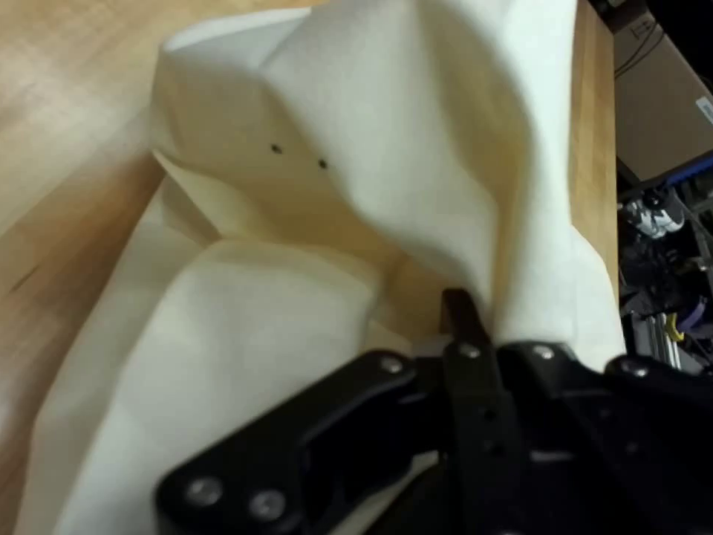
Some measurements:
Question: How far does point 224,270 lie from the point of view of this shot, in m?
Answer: 0.178 metres

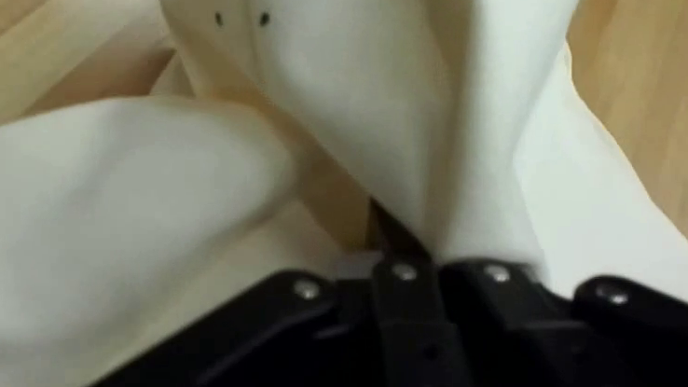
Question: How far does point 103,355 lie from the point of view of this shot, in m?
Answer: 0.184 metres

